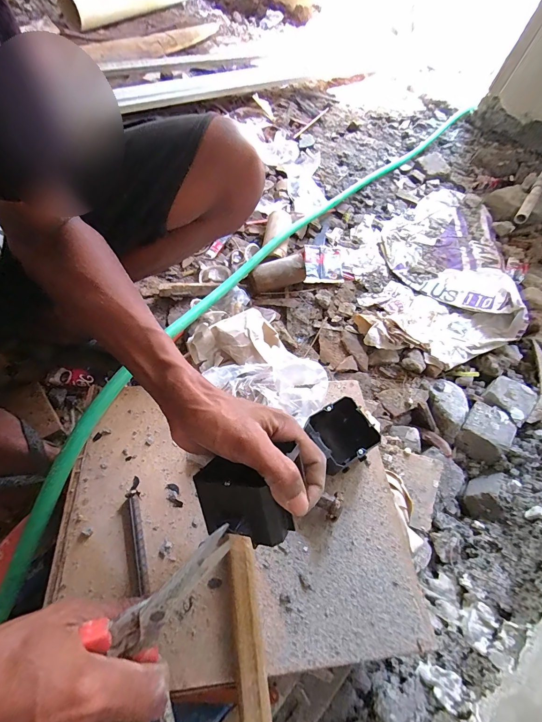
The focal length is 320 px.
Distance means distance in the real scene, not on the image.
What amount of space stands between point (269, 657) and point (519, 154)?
4.386ft

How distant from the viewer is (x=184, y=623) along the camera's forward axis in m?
0.295

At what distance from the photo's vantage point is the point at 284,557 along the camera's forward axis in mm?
333

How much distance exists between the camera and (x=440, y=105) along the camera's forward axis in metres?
1.094

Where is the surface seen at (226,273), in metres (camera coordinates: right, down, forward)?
(-0.099, -0.194, 0.707)

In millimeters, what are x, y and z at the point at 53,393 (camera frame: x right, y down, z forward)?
(-362, 53, 528)

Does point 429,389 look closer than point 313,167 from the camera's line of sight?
Yes

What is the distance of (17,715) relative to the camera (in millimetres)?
148

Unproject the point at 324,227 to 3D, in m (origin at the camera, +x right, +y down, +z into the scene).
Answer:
(0.135, -0.342, 0.822)

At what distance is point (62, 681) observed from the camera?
0.521ft

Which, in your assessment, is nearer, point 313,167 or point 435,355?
point 435,355

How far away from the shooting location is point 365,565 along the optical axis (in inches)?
13.25

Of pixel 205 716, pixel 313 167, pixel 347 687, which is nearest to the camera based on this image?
pixel 205 716

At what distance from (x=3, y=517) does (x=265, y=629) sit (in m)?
0.379

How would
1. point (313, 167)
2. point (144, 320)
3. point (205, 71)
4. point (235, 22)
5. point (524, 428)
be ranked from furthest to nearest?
point (235, 22) → point (205, 71) → point (313, 167) → point (524, 428) → point (144, 320)

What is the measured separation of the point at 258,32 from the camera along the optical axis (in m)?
1.304

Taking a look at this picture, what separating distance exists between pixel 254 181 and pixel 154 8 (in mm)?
1700

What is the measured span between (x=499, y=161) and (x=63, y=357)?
1270 mm

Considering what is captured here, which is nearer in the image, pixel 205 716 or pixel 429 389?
pixel 205 716

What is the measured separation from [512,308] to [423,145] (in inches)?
27.86

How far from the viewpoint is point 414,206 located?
0.885 meters

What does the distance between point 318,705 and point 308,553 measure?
177 millimetres

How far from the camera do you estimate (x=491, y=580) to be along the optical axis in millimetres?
419
